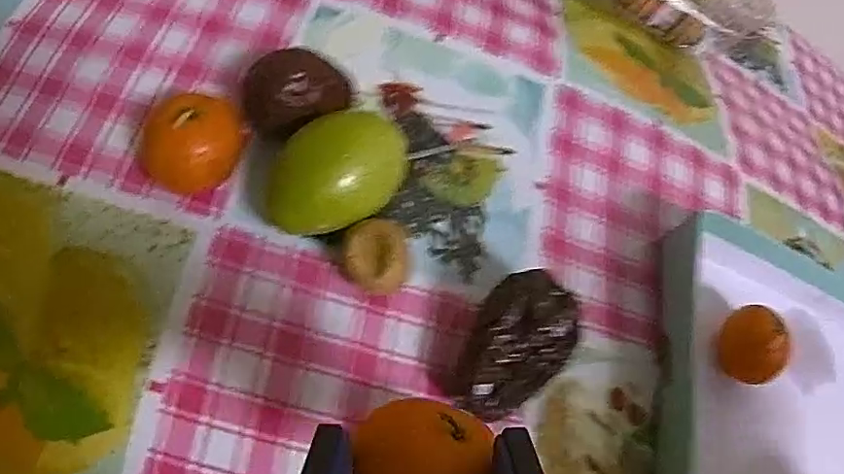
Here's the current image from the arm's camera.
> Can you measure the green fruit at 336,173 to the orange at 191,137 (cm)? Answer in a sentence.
The distance of the green fruit at 336,173 from the orange at 191,137 is about 5 cm.
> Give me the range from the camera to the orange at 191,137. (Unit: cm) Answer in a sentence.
Relative to the camera, the orange at 191,137 sits at a depth of 18 cm.
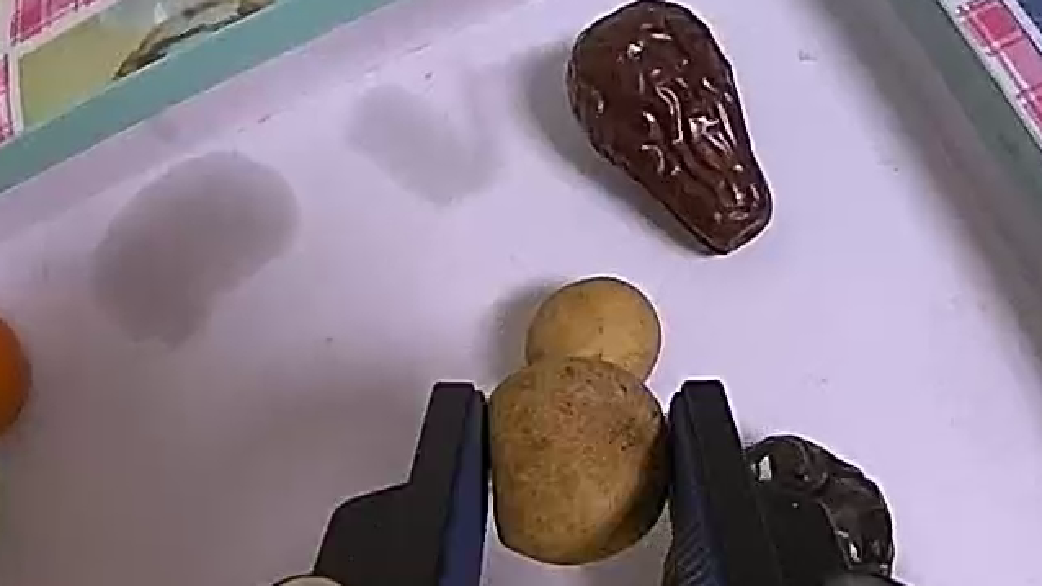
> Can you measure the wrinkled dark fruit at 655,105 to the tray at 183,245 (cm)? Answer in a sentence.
The distance of the wrinkled dark fruit at 655,105 from the tray at 183,245 is about 13 cm.
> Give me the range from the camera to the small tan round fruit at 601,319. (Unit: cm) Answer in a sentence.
Relative to the camera, the small tan round fruit at 601,319 sits at a depth of 19 cm.
